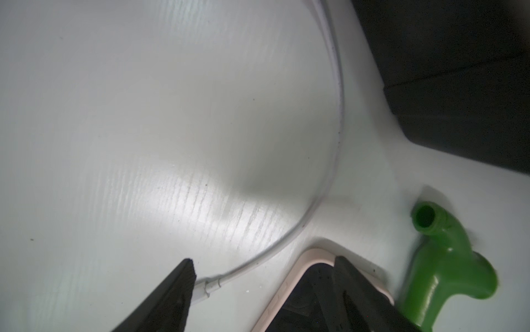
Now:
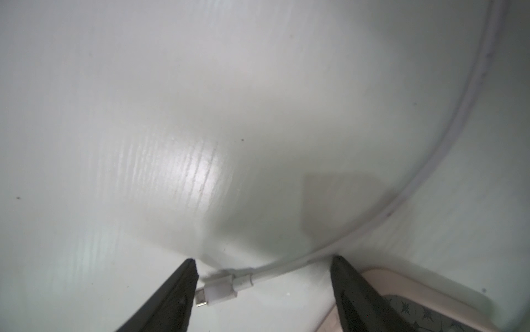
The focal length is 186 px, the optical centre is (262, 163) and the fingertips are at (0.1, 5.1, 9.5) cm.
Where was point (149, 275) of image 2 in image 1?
[141, 290]
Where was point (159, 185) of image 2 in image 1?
[148, 220]
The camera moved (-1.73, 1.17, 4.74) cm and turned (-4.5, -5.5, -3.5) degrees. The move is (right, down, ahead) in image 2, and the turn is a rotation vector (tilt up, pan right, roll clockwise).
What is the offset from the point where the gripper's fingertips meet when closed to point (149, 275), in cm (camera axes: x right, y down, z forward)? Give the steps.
In image 1: (141, 290)
Lens distortion: small, but non-square pixels can throw off triangulation
Estimated depth ≈ 11.0 cm
Right of the camera ≈ -6.7 cm
Down from the camera ≈ 6.2 cm
From the fingertips = (right, down, depth) − fingertips = (-6.7, 6.2, 11.0) − (0.1, 5.1, 9.5) = (-6.8, 1.1, 1.5) cm
Between the fingers? no
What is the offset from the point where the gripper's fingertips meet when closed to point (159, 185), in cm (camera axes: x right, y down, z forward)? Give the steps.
In image 1: (148, 220)
Lens distortion: small
With the camera's turn undone = (148, 220) rotated by (4.5, 5.5, 3.5) degrees = (171, 196)
Disparity in x = 171 − 159 = 12 px
Pixels from centre = 171 − 262 = -91 px
Depth = (focal length × move right − pixels from centre × move ahead) ÷ disparity = (186 × (-1.73) − (-91) × 4.74) ÷ 12 = (-321.78 − (-431.34)) ÷ 12 = 109.56 ÷ 12 = 9.1 cm
Right of the camera = (x − centre x) × depth ÷ focal length = (159 − 262) × 9.1 ÷ 186 = -5.0 cm
Down from the camera = (y − centre y) × depth ÷ focal length = (185 − 163) × 9.1 ÷ 186 = 1.1 cm
From the fingertips = (right, down, depth) − fingertips = (-5.0, 1.1, 9.1) − (0.1, 5.1, 9.5) = (-5.1, -4.0, -0.4) cm
Between the fingers? no
